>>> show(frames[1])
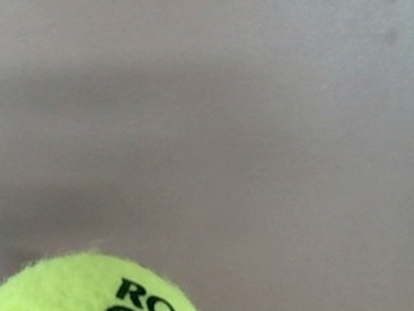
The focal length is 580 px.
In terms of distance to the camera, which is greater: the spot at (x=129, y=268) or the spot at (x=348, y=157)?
The spot at (x=348, y=157) is the farther one.

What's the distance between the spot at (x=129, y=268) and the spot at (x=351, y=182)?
Around 300mm, point to point.

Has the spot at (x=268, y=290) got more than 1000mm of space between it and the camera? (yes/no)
No.

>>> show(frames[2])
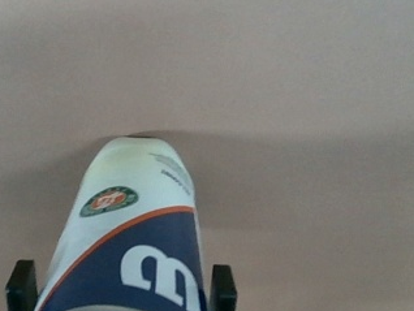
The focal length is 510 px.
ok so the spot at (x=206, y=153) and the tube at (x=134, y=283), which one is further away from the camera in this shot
That would be the spot at (x=206, y=153).

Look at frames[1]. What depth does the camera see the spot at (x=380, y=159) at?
Maybe 404mm.

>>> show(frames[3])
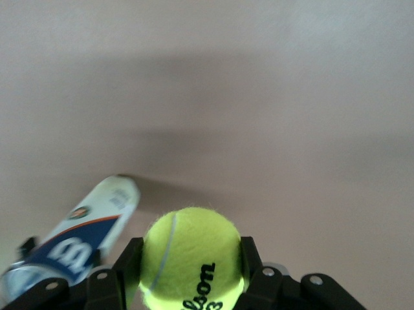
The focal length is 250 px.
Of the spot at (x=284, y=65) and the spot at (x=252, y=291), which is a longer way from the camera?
That would be the spot at (x=284, y=65).

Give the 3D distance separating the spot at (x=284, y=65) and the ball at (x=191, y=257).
About 283mm, straight-line.

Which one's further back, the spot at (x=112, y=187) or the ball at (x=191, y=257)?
The spot at (x=112, y=187) is deeper.

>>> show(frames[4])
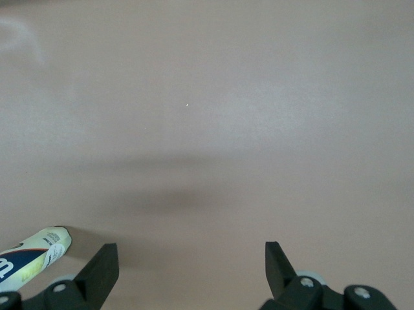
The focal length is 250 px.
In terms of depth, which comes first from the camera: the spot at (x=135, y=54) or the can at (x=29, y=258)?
The can at (x=29, y=258), by the look of it.

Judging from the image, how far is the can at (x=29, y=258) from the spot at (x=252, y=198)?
446mm or so.

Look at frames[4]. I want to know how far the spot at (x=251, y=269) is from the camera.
Somewhere near 572mm.

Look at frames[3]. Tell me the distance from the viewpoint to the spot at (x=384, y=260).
Looks like 424mm.

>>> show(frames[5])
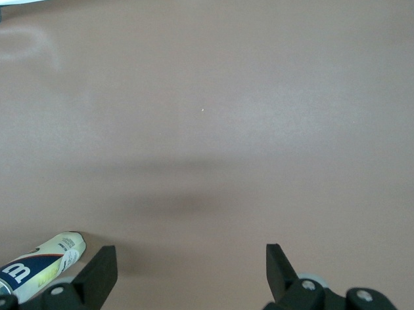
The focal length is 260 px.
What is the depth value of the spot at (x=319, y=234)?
About 538mm from the camera.

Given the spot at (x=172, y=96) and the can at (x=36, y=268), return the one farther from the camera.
It would be the spot at (x=172, y=96).

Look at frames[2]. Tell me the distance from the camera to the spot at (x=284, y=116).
Roughly 340mm from the viewpoint.

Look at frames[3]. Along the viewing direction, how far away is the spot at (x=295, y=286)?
About 108mm.

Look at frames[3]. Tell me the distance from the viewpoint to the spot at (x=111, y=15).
It's about 330mm away.

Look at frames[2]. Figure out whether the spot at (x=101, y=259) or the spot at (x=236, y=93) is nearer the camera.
I'd say the spot at (x=101, y=259).

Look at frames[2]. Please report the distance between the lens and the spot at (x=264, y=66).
Its depth is about 328mm.

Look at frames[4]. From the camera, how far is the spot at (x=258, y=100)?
541mm.

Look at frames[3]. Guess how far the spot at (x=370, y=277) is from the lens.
The spot at (x=370, y=277) sits about 444mm away.

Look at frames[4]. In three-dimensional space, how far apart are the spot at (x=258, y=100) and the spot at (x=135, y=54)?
Somewhere around 287mm.

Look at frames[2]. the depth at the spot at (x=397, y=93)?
It's roughly 334mm from the lens.

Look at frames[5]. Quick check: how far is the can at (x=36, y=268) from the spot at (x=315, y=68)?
Roughly 646mm.

